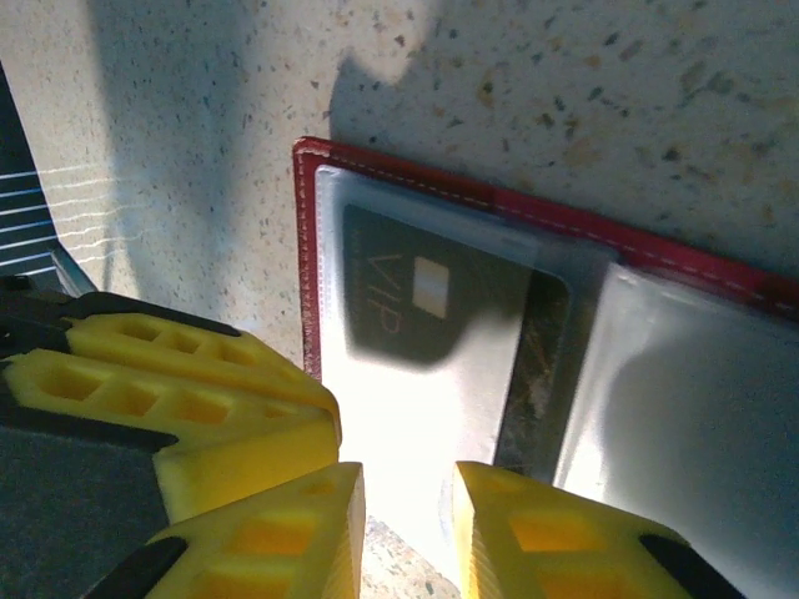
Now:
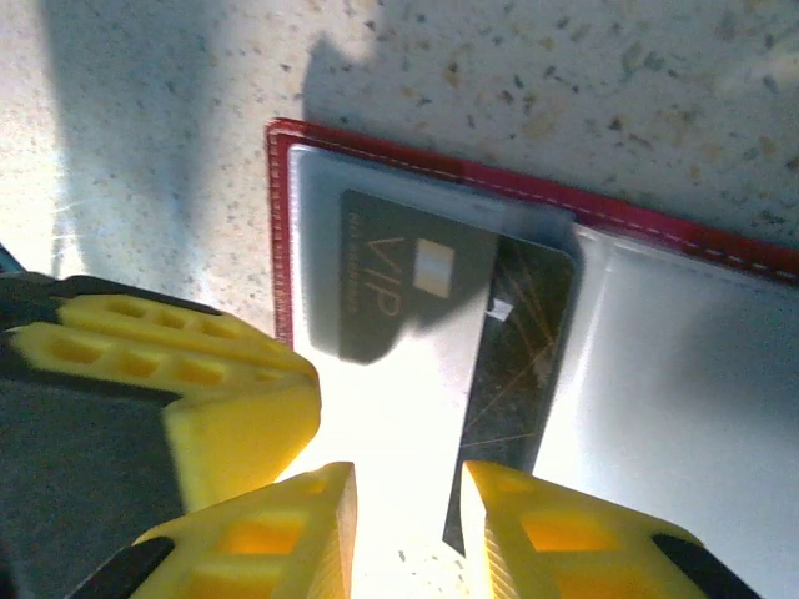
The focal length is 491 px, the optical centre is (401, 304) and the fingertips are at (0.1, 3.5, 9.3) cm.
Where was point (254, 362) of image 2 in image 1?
[266, 393]
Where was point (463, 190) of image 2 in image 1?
[491, 218]
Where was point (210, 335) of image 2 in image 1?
[223, 359]
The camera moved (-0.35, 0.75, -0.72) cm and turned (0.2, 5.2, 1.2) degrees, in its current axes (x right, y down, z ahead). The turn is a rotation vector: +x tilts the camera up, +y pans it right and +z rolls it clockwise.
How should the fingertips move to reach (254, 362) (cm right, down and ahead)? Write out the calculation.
Same point in image 1: (266, 393)
Lens distortion: small
Without the rotation = (266, 393) rotated by (-0.2, -5.2, -1.2) degrees = (219, 401)
Disparity in y = 401 − 362 = 39 px
Pixels from centre = 401 − 304 = 97 px
Depth = (focal length × move down − pixels from centre × move ahead) / disparity = (491 × 0.75 − 97 × (-0.72)) / 39 = (368.25 − (-69.84)) / 39 = 438.09 / 39 = 11.2 cm
Right of the camera = (x − centre x) × depth / focal length = (254 − 401) × 11.2 / 491 = -3.4 cm
Down from the camera = (y − centre y) × depth / focal length = (362 − 304) × 11.2 / 491 = 1.3 cm
From the fingertips = (right, down, depth) − fingertips = (-3.4, 1.3, 11.2) − (0.1, 3.5, 9.3) = (-3.5, -2.2, 1.9) cm
Between the fingers? no
